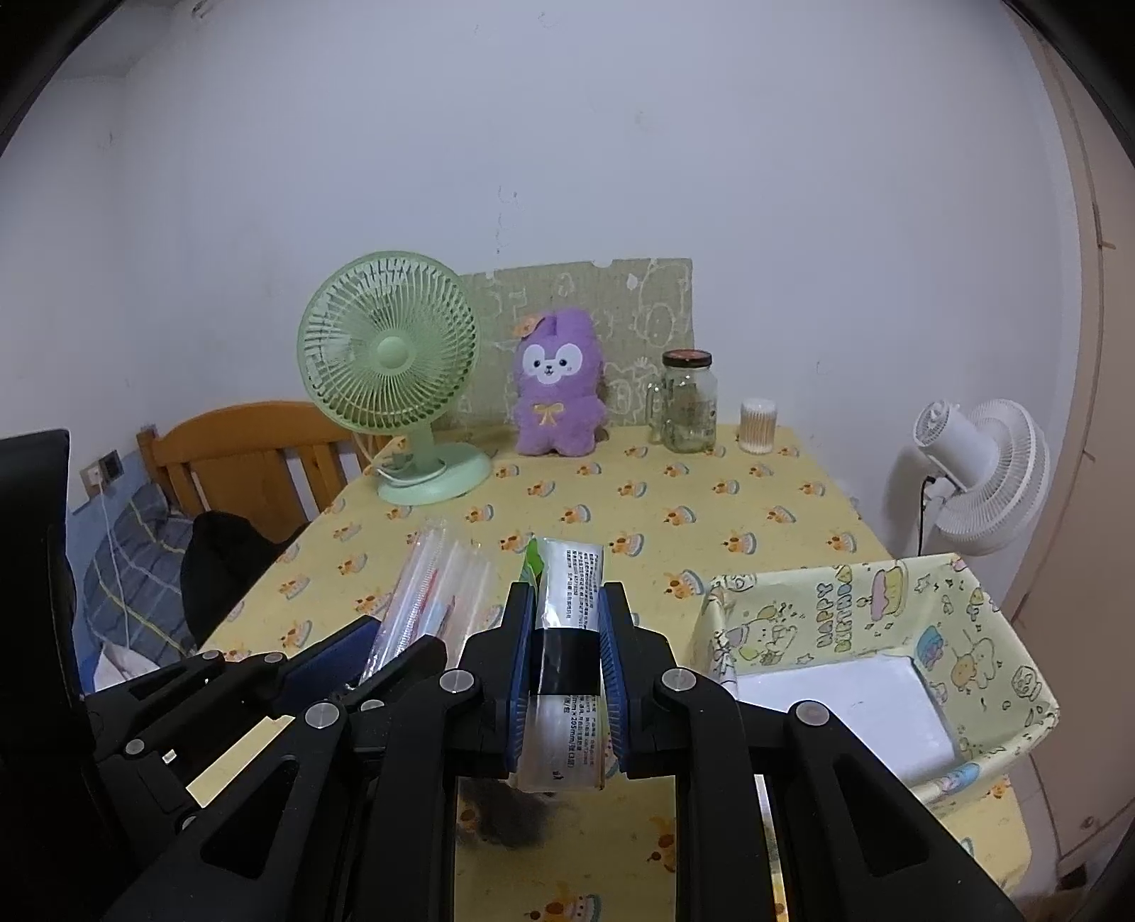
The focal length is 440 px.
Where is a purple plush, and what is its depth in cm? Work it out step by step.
Position in the image: (557, 369)
Edges: (517, 382), (598, 381)
Size in pixels = √((598 - 517)² + (382 - 381)²) = 81 px
Actual size ≈ 11.9 cm
Distance from the camera = focal length · actual size / size in pixels = 440 · 11.9 / 81 = 64.6 cm
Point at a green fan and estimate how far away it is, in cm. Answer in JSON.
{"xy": [388, 334], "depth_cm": 41.9}
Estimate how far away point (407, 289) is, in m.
0.415
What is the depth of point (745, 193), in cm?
52.2
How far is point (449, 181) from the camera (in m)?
0.561
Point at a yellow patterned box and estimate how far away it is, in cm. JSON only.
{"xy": [923, 609], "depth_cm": 22.1}
